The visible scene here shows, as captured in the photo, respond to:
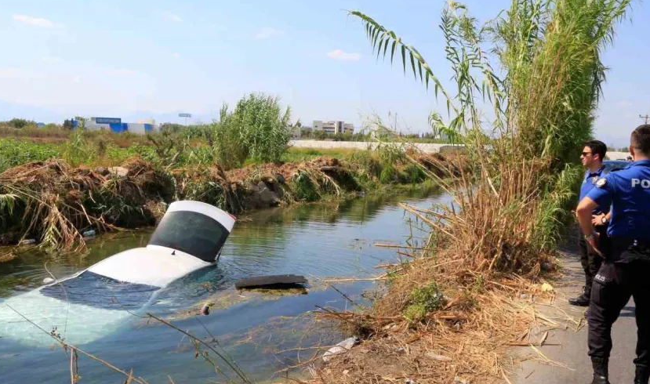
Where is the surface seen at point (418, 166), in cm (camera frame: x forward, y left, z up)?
(840, -134, 36)

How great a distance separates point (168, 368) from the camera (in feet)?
18.5

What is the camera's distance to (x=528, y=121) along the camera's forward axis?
8.92 m

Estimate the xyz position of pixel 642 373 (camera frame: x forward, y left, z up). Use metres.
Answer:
(4.14, -2.24, -1.28)

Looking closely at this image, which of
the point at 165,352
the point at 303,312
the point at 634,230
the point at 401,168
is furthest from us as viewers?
the point at 401,168

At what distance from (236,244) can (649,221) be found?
31.3ft

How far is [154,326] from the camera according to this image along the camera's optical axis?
22.0 feet

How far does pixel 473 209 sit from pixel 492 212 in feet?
0.84

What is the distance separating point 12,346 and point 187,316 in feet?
6.15

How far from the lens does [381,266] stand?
901 centimetres

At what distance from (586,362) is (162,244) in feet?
20.8

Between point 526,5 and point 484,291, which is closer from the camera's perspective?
point 484,291

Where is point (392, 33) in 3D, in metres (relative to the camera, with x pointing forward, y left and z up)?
(9.21, -1.06, 2.49)

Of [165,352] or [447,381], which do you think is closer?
[447,381]

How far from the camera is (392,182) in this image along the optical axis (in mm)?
30381

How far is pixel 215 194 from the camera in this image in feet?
56.9

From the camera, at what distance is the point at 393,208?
2128 centimetres

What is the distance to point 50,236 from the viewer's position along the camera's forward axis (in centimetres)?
1166

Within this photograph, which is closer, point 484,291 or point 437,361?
point 437,361

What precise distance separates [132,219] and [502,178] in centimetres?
942

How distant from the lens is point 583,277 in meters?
8.20

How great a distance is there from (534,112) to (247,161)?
1794cm

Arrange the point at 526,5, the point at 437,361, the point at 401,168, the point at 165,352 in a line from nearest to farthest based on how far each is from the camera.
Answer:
the point at 437,361
the point at 165,352
the point at 526,5
the point at 401,168
